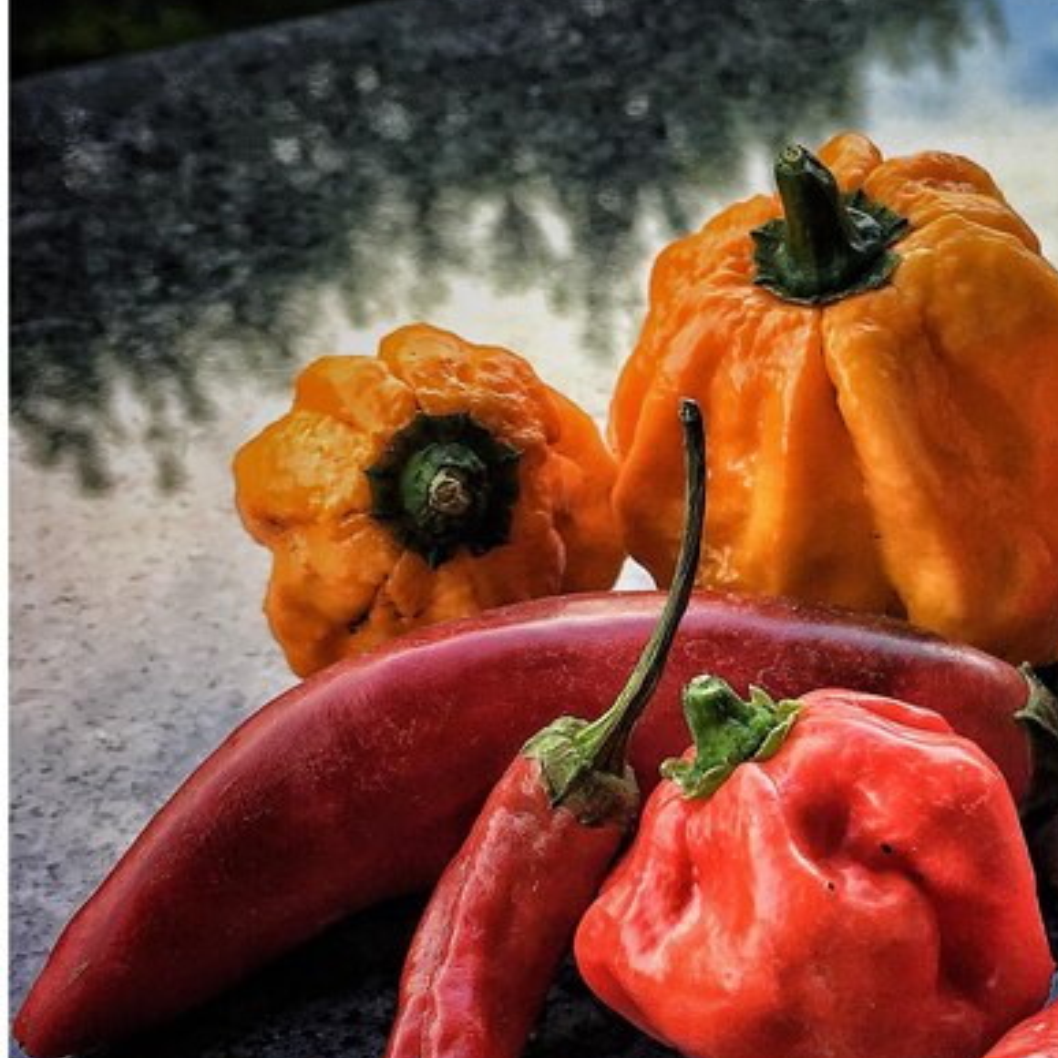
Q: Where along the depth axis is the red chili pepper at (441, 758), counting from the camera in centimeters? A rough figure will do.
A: About 33 cm
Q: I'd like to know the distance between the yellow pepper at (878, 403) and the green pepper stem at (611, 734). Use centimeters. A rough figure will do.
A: About 6 cm
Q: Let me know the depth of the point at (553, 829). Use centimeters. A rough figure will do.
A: About 31 cm
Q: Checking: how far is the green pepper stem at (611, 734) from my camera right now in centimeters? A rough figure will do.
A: About 31 cm
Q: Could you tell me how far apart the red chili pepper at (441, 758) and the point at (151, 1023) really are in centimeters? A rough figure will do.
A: About 4 cm
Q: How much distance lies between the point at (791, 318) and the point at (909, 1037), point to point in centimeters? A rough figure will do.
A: About 10 cm
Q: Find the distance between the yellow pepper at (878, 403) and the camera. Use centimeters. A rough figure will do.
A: About 34 cm
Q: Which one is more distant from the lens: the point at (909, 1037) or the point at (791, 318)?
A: The point at (791, 318)
